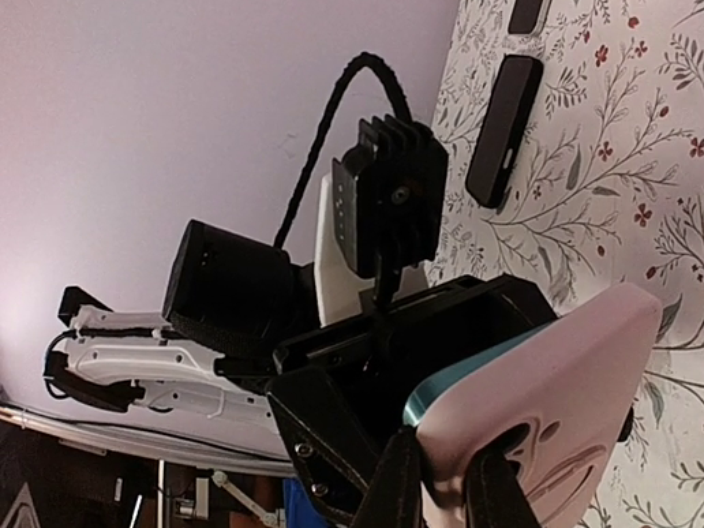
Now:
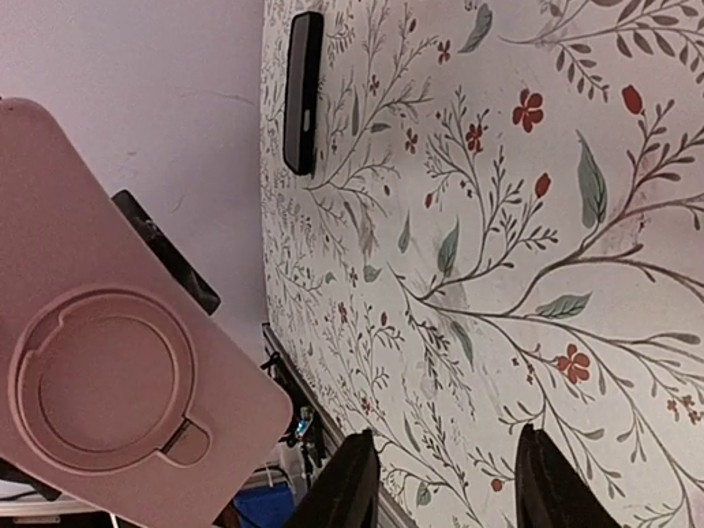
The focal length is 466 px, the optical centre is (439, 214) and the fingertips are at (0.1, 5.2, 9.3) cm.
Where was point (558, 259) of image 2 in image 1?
out of view
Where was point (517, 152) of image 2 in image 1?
out of view
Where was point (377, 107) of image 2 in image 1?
[605, 172]
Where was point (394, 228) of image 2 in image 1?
[602, 287]
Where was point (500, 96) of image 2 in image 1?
out of view
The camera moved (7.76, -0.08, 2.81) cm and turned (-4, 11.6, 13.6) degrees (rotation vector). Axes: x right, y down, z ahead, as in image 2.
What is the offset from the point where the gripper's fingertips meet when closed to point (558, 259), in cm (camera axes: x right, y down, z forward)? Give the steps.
In image 1: out of view, so can't triangulate
Estimated depth ≈ 16.4 cm
Right of the camera = (x - centre x) · depth / focal length = (558 - 439) · 16.4 / 466 = 4.2 cm
Down from the camera = (y - centre y) · depth / focal length = (259 - 214) · 16.4 / 466 = 1.6 cm
From the fingertips = (right, down, depth) - fingertips = (4.2, 1.6, 16.4) - (0.1, 5.2, 9.3) = (4.1, -3.6, 7.1) cm
Would the fingertips close on that exact spot? no
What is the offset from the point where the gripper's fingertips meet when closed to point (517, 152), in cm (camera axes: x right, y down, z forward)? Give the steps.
In image 1: out of view, so can't triangulate
Estimated depth ≈ 17.8 cm
Right of the camera = (x - centre x) · depth / focal length = (517 - 439) · 17.8 / 466 = 3.0 cm
Down from the camera = (y - centre y) · depth / focal length = (152 - 214) · 17.8 / 466 = -2.4 cm
From the fingertips = (right, down, depth) - fingertips = (3.0, -2.4, 17.8) - (0.1, 5.2, 9.3) = (2.9, -7.6, 8.5) cm
Would the fingertips close on that exact spot? no
